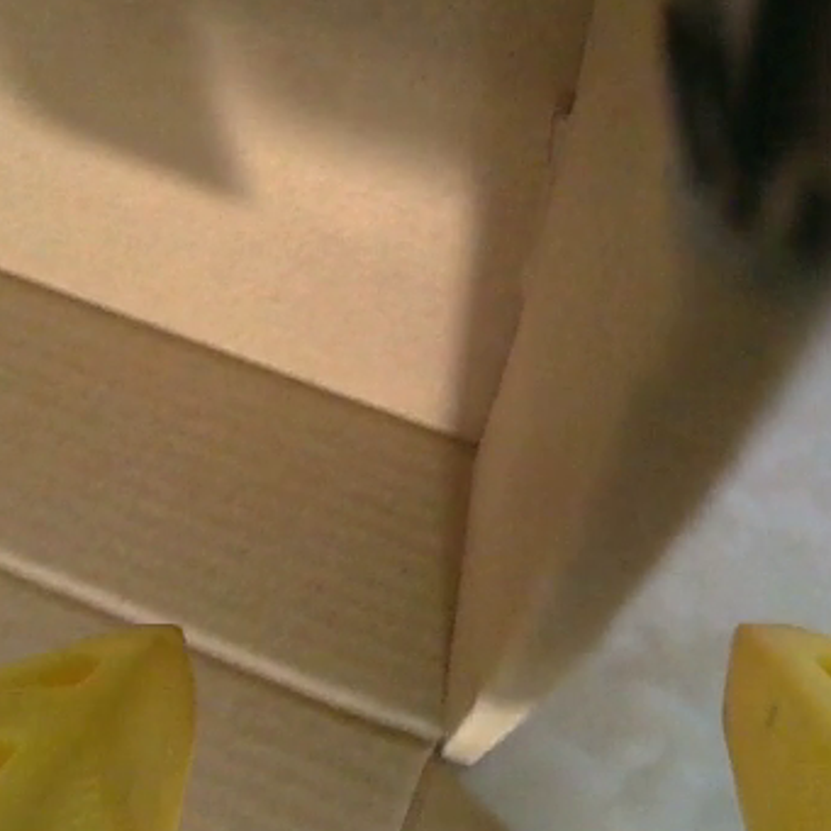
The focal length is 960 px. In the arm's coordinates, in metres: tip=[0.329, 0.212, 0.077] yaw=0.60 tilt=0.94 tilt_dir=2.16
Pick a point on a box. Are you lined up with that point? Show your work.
Box: at (193, 227)
Where the gripper would land, going straight down: (455, 727)
Error right in the picture ≈ -0.039 m
Error up in the picture ≈ 0.065 m
Picture right, in the arm's axes = (cos(yaw), sin(yaw)) = (cos(0.60), sin(0.60)) = (0.825, 0.565)
Picture up, in the arm's axes = (-sin(yaw), cos(yaw)) = (-0.565, 0.825)
Move = error right * picture right + error up * picture up = -0.039 * (0.825, 0.565) + 0.065 * (-0.565, 0.825) = (-0.069, 0.032) m
Goal = tip + move = (0.329, 0.212) + (-0.069, 0.032) = (0.260, 0.244) m
Length of the move = sqrt((-0.069)^2 + 0.032^2) = 0.076 m
Lined up (within 0.02 m)? 0.076 >= 0.02, so no
